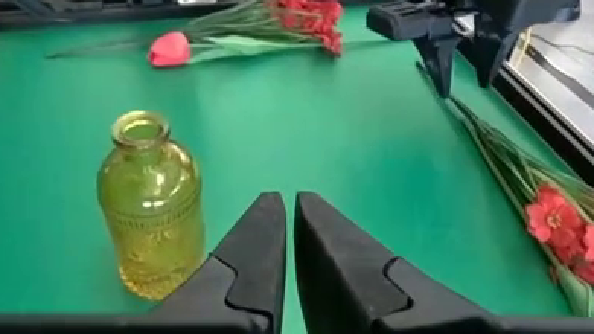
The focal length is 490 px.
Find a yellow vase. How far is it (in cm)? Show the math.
Location: (148, 203)
Opposite edges: (102, 209), (200, 201)
Size in the image = sqrt((200 - 102)^2 + (209 - 201)^2) = 98 px
Actual size: about 5.9 cm
Distance = focal length * actual size / size in the image = 490 * 5.9 / 98 = 29.5 cm
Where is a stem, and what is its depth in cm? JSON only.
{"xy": [472, 121], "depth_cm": 48.6}
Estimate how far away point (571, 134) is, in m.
0.45
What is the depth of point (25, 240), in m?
0.38
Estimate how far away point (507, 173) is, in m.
0.42
